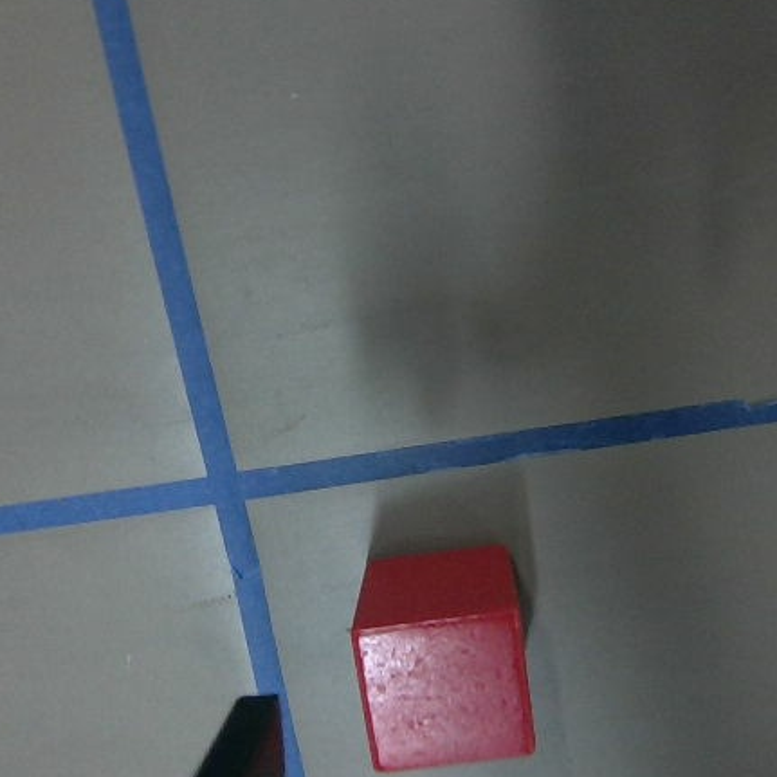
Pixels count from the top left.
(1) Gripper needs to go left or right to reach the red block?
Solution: From what I can see, left.
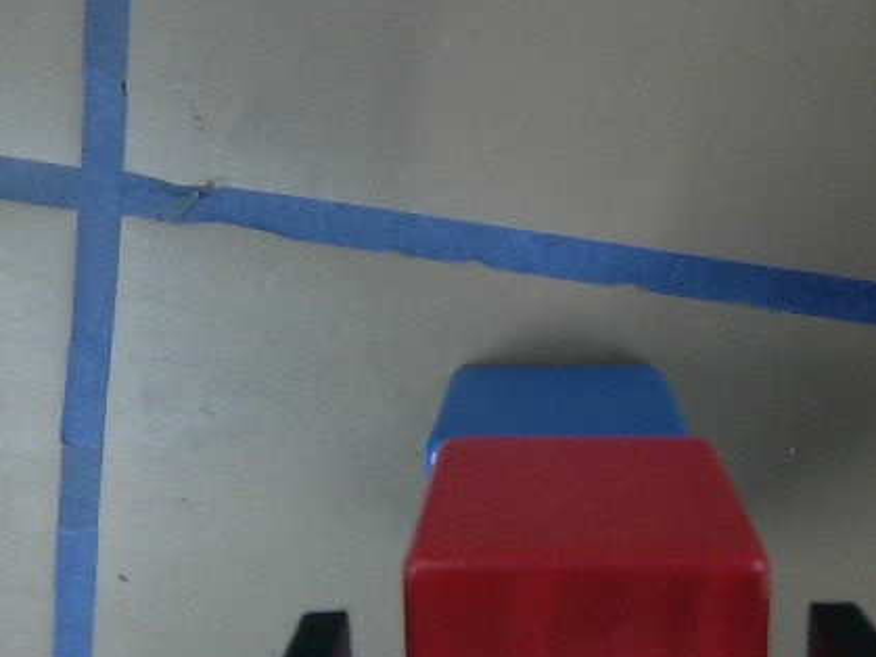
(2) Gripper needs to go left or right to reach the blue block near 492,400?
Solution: From what I can see, left.
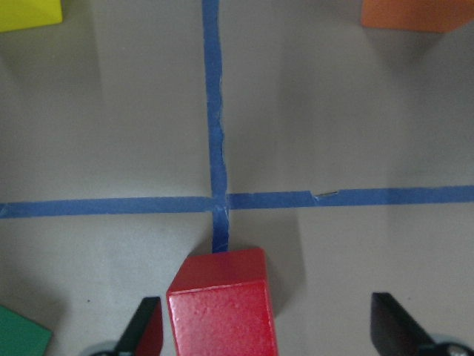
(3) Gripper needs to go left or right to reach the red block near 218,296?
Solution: From what I can see, left.
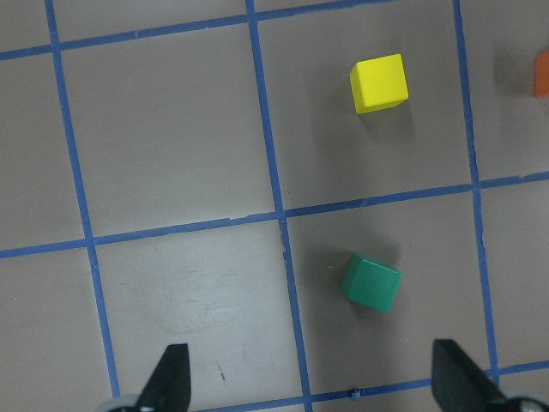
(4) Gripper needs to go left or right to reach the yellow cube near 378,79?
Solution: From what I can see, right.
